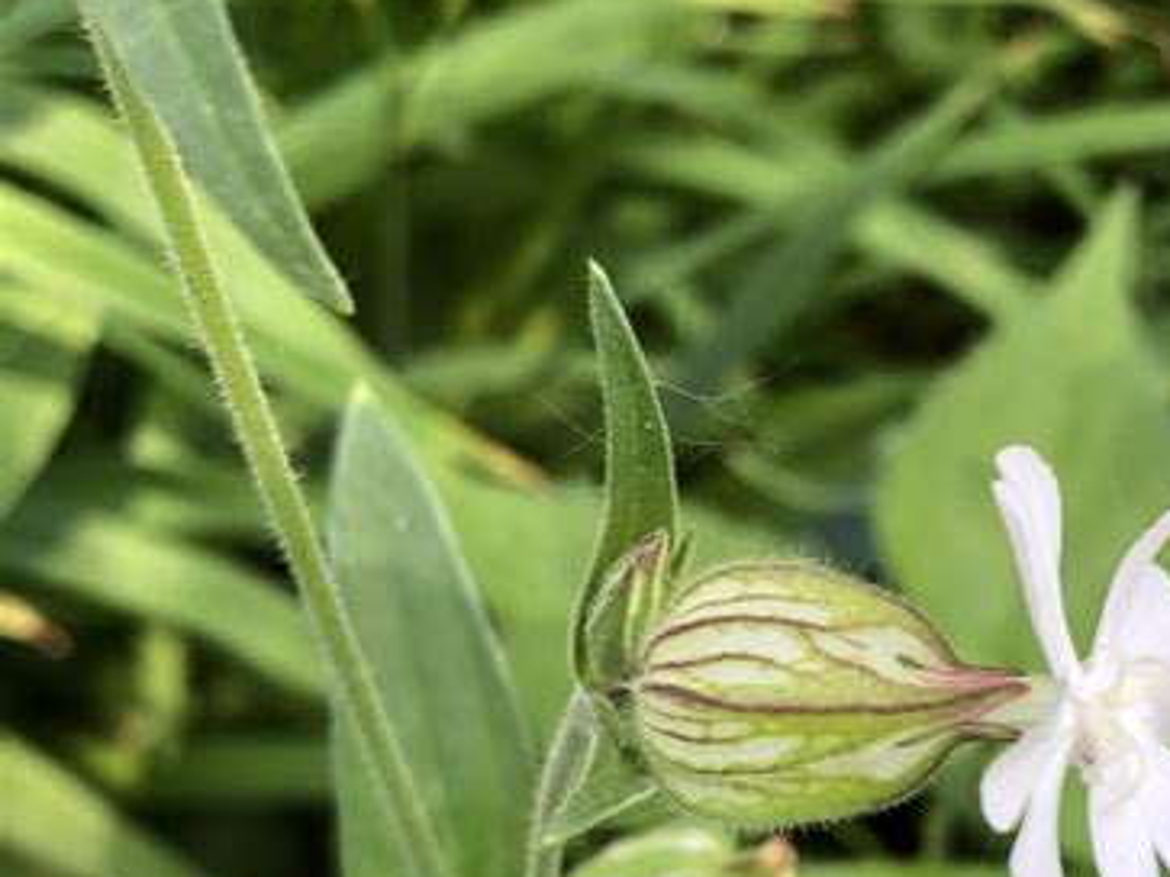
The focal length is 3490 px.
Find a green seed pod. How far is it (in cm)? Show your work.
Pixel: (804, 698)
Opposite edges: (633, 698), (1020, 698)
Span in the image = 1020 − 633 = 387 px
Physical span ≈ 2.1 cm
Depth = focal length × physical span / span in the image = 3490 × 2.1 / 387 = 18.9 cm
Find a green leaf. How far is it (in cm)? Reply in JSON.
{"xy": [433, 733], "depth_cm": 24.0}
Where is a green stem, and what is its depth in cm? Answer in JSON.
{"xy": [304, 543], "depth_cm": 20.0}
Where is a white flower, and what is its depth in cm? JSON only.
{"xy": [1123, 736], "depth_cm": 17.6}
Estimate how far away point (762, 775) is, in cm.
18.6
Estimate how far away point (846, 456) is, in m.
0.36
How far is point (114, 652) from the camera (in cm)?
35.1
